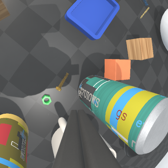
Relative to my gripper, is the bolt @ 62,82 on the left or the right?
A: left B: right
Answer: A
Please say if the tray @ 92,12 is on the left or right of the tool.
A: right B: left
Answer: A
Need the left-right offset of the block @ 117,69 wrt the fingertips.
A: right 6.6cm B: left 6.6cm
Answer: A
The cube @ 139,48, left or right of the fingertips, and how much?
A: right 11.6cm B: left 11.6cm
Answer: A
